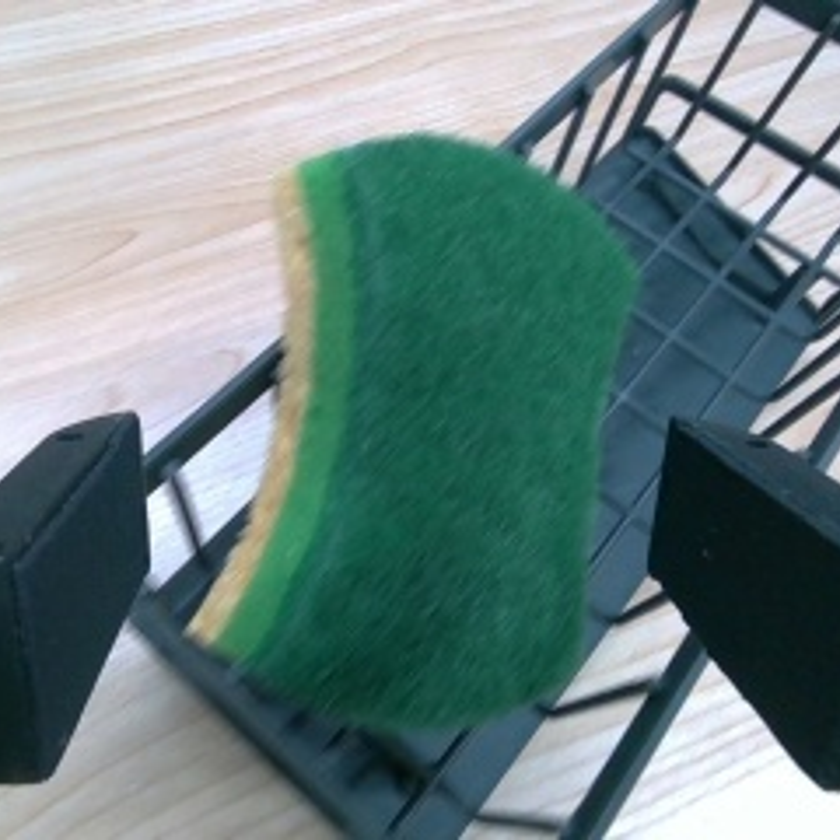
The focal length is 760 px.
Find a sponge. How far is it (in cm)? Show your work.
Location: (393, 607)
Endpoints: (367, 726), (483, 150)
Span in the image = √((483 − 367)² + (726 − 150)²) = 588 px
Actual span ≈ 9.6 cm
Distance = focal length × actual span ÷ span in the image = 760 × 9.6 ÷ 588 = 12.4 cm
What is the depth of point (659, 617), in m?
0.225
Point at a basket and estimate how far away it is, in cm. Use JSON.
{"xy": [785, 302], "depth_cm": 22.0}
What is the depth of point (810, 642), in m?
0.072
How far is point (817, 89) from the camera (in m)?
0.337
